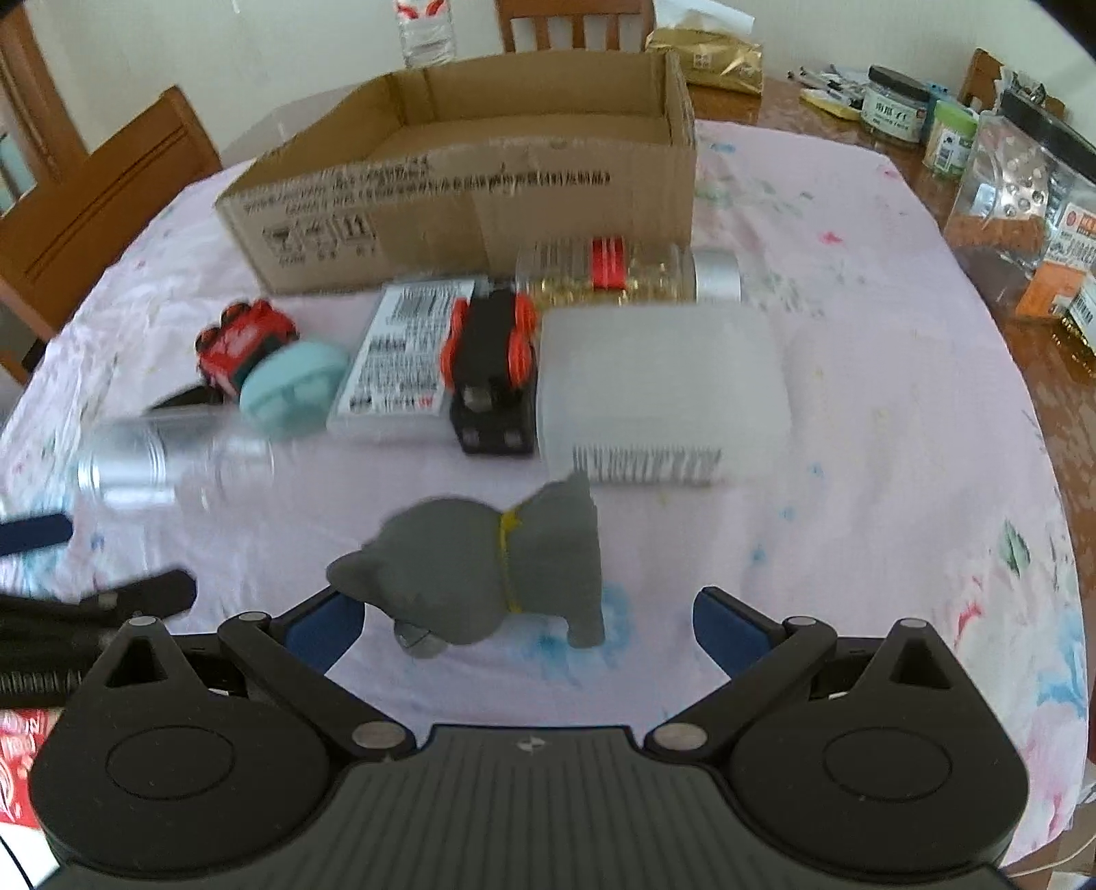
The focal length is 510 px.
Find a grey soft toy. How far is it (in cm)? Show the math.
Position in the image: (446, 567)
Edges: (328, 580), (599, 559)
Span in pixels = √((599 - 328)² + (580 - 559)²) = 272 px
Actual span ≈ 6.6 cm
Distance from the camera = focal length × actual span / span in pixels = 510 × 6.6 / 272 = 12.4 cm
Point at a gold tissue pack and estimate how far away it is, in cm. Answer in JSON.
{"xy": [713, 60], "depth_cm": 38.4}
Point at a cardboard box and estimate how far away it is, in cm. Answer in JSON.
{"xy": [436, 171], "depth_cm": 19.4}
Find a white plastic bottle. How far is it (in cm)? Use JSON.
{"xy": [428, 41], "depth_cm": 40.6}
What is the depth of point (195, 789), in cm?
3.8
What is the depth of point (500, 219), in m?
0.21
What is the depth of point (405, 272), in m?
0.25
